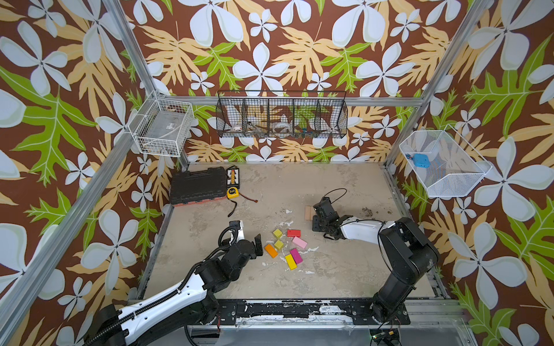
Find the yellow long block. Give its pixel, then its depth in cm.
(291, 262), 86.6 cm
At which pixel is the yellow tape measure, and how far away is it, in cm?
(232, 192), 106.7 cm
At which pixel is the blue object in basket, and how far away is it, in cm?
(420, 159), 87.6 cm
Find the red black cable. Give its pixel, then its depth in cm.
(255, 200), 106.6 cm
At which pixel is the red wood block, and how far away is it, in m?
(289, 233), 0.941 m
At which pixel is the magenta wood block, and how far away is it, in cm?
(298, 258), 87.9 cm
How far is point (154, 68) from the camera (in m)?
0.85
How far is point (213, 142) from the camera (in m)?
1.16
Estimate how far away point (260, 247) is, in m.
0.73
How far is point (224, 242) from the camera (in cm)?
74.9
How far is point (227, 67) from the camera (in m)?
0.85
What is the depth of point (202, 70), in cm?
86.3
